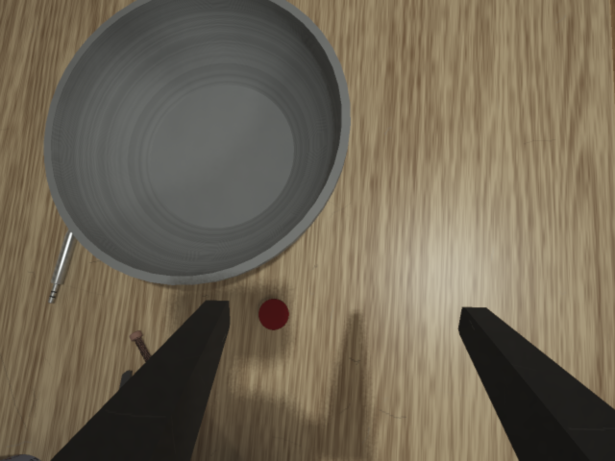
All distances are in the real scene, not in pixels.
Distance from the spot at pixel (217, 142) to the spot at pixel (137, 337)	14.2 cm
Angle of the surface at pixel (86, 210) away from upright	20 degrees
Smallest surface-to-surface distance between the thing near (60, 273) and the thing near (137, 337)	6.3 cm
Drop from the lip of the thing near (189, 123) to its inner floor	5.1 cm
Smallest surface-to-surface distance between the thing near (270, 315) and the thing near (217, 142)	3.3 cm
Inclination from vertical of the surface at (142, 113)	50 degrees
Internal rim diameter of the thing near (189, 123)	17.4 cm
